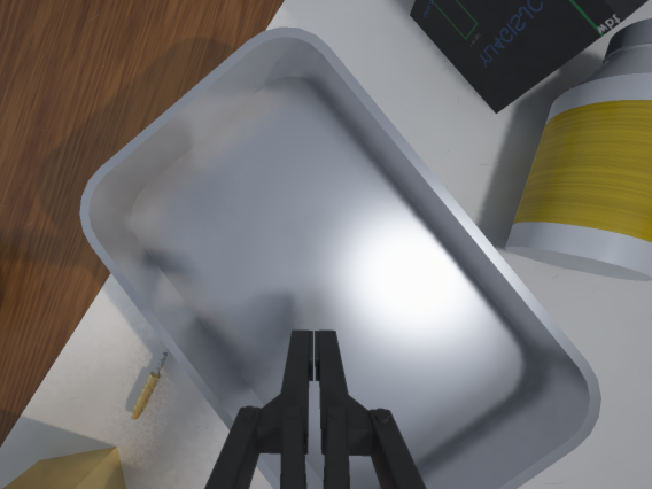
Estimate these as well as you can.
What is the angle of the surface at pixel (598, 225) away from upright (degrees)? about 63°
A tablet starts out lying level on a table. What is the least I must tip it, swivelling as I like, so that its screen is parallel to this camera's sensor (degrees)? about 1°
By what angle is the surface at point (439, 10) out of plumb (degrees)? about 0°
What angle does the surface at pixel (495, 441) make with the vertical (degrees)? about 0°
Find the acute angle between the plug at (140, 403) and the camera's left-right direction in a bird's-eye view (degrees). about 64°
